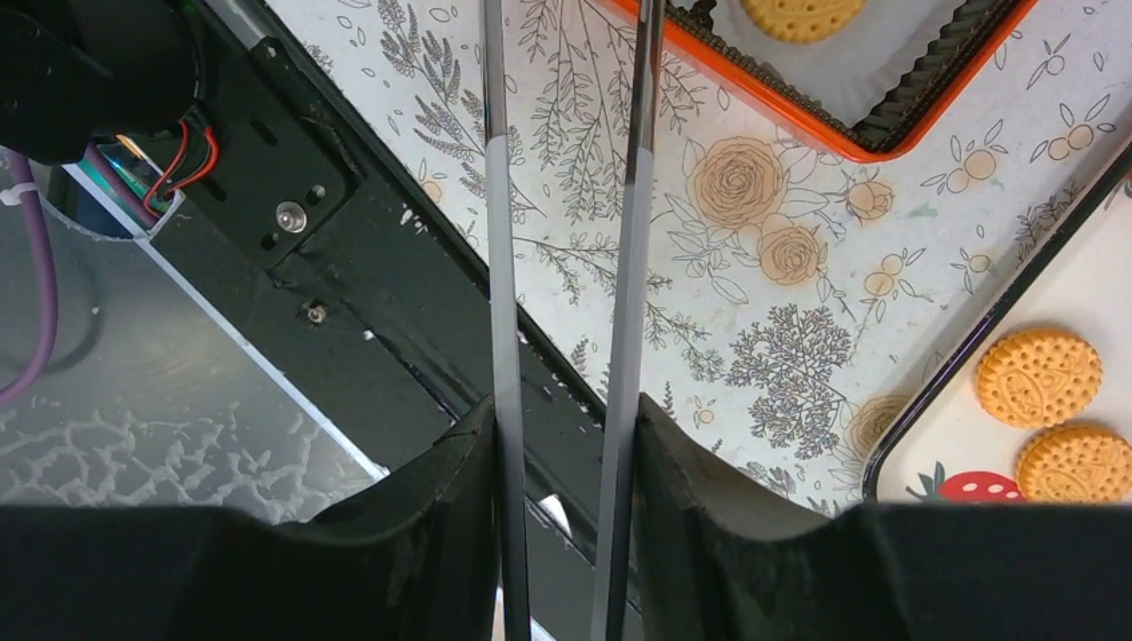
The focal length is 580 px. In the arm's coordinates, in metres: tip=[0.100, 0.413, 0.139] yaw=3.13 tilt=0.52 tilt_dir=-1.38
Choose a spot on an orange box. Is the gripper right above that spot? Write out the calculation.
Orange box: pixel (818, 130)
Where the gripper would land: (604, 266)
Error right in the image ~ 0.074 m
Error up in the image ~ 0.063 m
Image right, in the arm's axes = (cos(yaw), sin(yaw)) = (cos(3.13), sin(3.13)) = (-1.000, 0.012)
Image up, in the arm's axes = (-sin(yaw), cos(yaw)) = (-0.012, -1.000)
Move = error right * image right + error up * image up = 0.074 * (-1.000, 0.012) + 0.063 * (-0.012, -1.000) = (-0.075, -0.062) m
Goal = tip + move = (0.100, 0.413) + (-0.075, -0.062) = (0.025, 0.351) m
Length of the move = sqrt((-0.075)**2 + (-0.062)**2) = 0.097 m
Lined up (within 0.02 m)? 0.097 >= 0.02, so no
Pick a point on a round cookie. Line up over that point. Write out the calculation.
Round cookie: pixel (1039, 367)
Where the gripper would land: (604, 266)
Error right in the image ~ 0.193 m
Error up in the image ~ -0.038 m
Image right, in the arm's axes = (cos(yaw), sin(yaw)) = (cos(3.13), sin(3.13)) = (-1.000, 0.012)
Image up, in the arm's axes = (-sin(yaw), cos(yaw)) = (-0.012, -1.000)
Move = error right * image right + error up * image up = 0.193 * (-1.000, 0.012) + (-0.038) * (-0.012, -1.000) = (-0.193, 0.040) m
Goal = tip + move = (0.100, 0.413) + (-0.193, 0.040) = (-0.093, 0.453) m
Length of the move = sqrt((-0.193)**2 + 0.040**2) = 0.197 m
Lined up already (within 0.02 m)? 0.197 >= 0.02, so no
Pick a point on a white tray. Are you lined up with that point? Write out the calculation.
White tray: pixel (945, 454)
Where the gripper would land: (604, 266)
Error right in the image ~ 0.171 m
Error up in the image ~ -0.092 m
Image right, in the arm's axes = (cos(yaw), sin(yaw)) = (cos(3.13), sin(3.13)) = (-1.000, 0.012)
Image up, in the arm's axes = (-sin(yaw), cos(yaw)) = (-0.012, -1.000)
Move = error right * image right + error up * image up = 0.171 * (-1.000, 0.012) + (-0.092) * (-0.012, -1.000) = (-0.170, 0.094) m
Goal = tip + move = (0.100, 0.413) + (-0.170, 0.094) = (-0.070, 0.507) m
Length of the move = sqrt((-0.170)**2 + 0.094**2) = 0.194 m
Lined up (within 0.02 m)? 0.194 >= 0.02, so no
